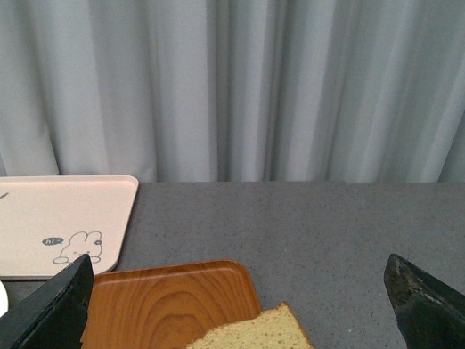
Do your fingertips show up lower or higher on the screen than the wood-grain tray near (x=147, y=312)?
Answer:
Higher.
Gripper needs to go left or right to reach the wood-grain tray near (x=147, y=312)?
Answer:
Left.
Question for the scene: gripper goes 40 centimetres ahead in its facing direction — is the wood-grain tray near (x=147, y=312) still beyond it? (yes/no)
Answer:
No.
